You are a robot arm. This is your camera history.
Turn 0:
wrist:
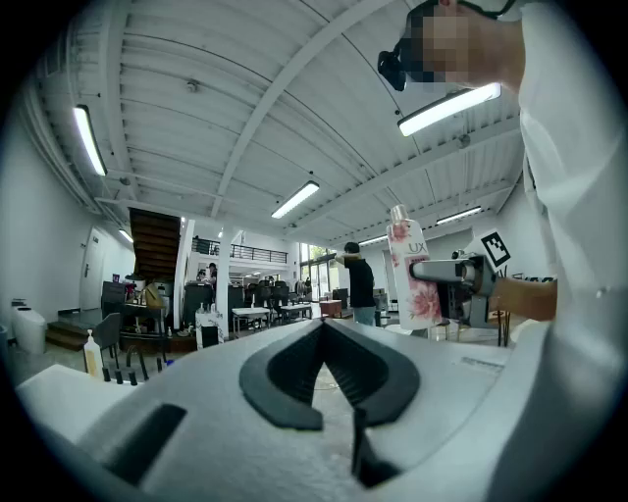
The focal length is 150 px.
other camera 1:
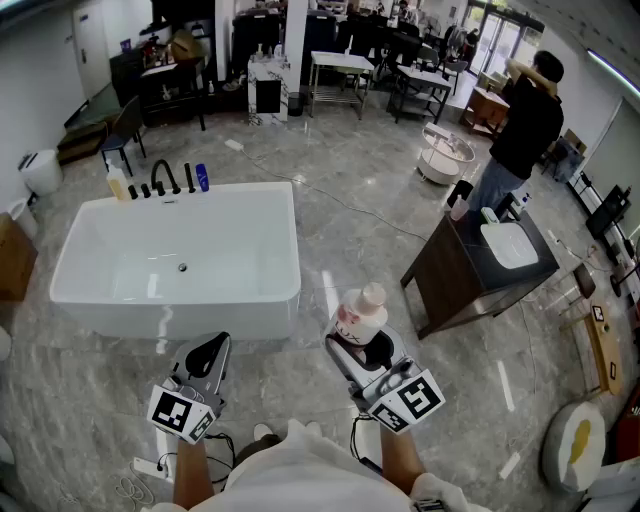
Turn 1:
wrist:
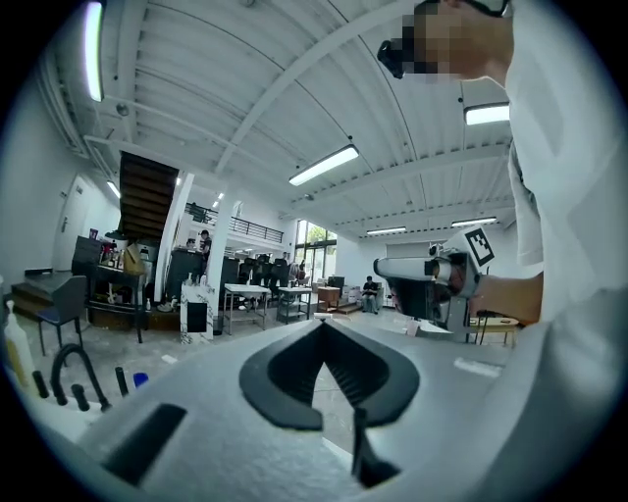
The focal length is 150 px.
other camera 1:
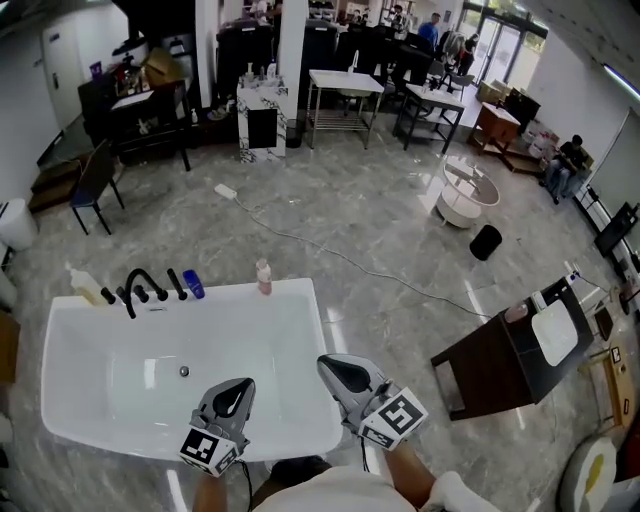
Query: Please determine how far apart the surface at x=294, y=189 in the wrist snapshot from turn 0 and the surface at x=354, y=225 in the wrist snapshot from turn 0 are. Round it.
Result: 7 feet
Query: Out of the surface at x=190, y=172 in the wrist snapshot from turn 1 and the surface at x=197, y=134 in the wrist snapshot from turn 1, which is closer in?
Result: the surface at x=197, y=134 in the wrist snapshot from turn 1
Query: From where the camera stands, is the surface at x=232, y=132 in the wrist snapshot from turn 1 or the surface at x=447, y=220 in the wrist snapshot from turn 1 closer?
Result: the surface at x=232, y=132 in the wrist snapshot from turn 1
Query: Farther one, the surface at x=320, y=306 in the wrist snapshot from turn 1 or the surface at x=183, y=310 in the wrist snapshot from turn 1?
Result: the surface at x=320, y=306 in the wrist snapshot from turn 1
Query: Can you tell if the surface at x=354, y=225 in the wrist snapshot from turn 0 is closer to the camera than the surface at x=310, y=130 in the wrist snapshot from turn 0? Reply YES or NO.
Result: NO
